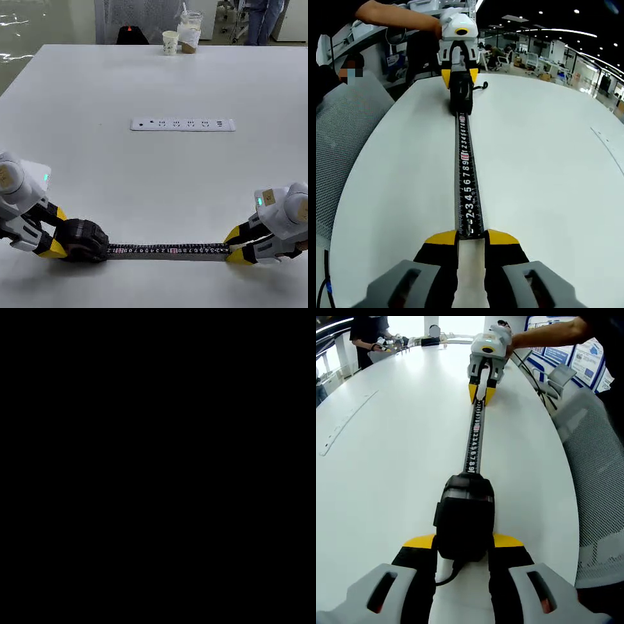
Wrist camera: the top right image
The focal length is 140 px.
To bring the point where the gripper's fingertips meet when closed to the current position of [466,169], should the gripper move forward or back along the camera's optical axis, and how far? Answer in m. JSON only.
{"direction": "forward", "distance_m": 0.047}

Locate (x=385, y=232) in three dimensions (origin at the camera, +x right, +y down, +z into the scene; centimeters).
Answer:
(-9.7, 8.7, 11.3)

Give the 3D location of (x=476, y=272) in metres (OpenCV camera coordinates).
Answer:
(0.005, 0.109, 0.091)

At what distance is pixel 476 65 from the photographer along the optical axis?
272 mm

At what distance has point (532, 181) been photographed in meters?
0.163

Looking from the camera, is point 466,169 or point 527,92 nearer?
point 466,169

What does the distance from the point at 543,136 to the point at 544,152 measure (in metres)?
0.047

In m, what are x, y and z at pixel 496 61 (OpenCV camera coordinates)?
(0.785, -2.843, 3.386)

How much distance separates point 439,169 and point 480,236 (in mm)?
101

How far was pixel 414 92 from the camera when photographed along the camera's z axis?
405 millimetres

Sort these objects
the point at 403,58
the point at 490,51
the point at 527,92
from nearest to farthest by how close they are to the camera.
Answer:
the point at 527,92
the point at 403,58
the point at 490,51

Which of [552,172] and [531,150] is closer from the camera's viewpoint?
[552,172]

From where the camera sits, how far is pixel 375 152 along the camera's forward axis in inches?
8.06

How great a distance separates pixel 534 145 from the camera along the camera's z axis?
0.209 m

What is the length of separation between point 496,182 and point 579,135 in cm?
24.9

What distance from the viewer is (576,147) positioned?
212 mm

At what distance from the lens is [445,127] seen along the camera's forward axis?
244 mm

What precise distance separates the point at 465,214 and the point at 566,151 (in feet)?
0.678

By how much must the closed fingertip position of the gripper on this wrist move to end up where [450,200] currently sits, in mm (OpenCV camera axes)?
(-29, -18, 26)

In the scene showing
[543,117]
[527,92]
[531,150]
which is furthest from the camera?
[527,92]

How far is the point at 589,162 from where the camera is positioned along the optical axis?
18.6 cm

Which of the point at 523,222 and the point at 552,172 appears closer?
the point at 523,222

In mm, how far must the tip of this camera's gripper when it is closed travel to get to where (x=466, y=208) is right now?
21

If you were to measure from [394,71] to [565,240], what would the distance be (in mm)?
1501

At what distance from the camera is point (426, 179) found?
0.544 ft

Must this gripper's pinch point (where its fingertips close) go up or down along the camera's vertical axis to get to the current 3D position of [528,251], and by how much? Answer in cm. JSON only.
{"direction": "down", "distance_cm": 2.8}
